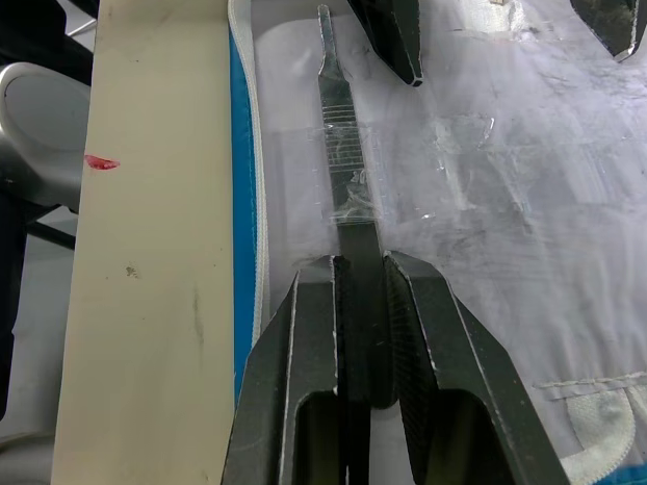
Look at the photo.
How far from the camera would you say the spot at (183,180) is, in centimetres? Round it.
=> 11 centimetres
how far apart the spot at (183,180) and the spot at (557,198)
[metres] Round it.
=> 0.10 metres
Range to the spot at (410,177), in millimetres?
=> 112 millimetres
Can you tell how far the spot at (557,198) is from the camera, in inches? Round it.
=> 4 inches
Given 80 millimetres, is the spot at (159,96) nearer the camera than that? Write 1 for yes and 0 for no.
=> 0
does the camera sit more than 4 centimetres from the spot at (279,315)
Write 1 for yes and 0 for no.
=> 1
